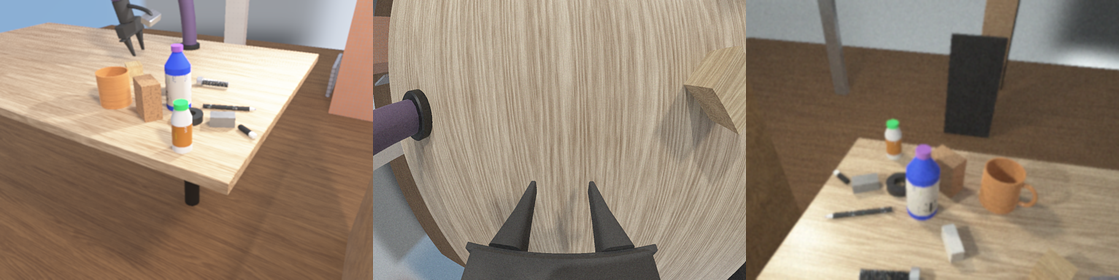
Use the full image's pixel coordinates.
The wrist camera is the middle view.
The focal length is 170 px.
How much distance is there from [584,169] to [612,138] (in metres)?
0.046

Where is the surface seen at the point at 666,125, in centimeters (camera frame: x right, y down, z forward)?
(10.7, -1.4, 14.5)

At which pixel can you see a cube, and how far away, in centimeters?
(721, 87), 7.8 centimeters

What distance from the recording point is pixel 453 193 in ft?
0.892

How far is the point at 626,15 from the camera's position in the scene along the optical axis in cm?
11.9

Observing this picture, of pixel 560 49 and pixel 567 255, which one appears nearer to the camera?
pixel 567 255

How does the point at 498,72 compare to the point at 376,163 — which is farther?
the point at 376,163

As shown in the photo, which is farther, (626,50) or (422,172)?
(422,172)

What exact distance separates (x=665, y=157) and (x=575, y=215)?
135 millimetres

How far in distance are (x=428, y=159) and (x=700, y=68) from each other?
42.8cm

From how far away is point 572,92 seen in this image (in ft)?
0.520

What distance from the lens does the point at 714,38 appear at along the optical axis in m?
0.098

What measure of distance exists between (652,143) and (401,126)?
32.8cm

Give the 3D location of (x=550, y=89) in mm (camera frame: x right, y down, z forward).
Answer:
(-9, -50, 162)

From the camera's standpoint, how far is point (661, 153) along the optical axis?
0.510 feet

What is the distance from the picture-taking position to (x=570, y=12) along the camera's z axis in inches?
5.13

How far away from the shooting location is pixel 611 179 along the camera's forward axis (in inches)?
7.08

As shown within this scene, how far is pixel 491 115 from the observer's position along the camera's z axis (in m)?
0.189
